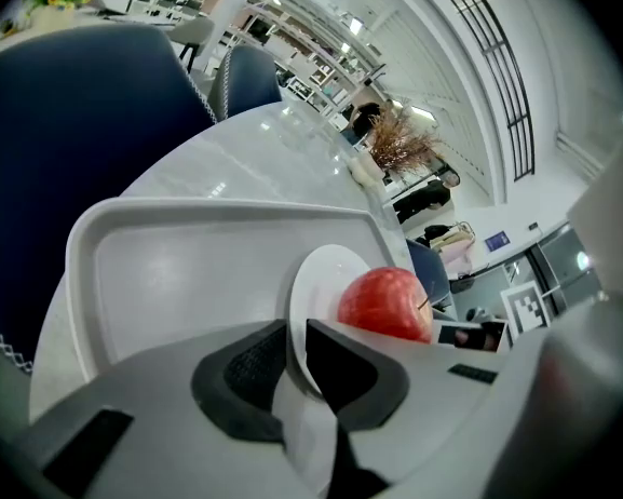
**Question:** How far away does the plate seen at column 320, row 277 sit from the point where this was shot (m)?
**Answer:** 0.159 meters

**Question:** depth from camera for point column 444, row 292
(in m)
**Answer:** 0.688 meters

**Question:** From where this photo was taken, how far away is point column 414, row 252 (m)?
**Answer:** 0.869 meters

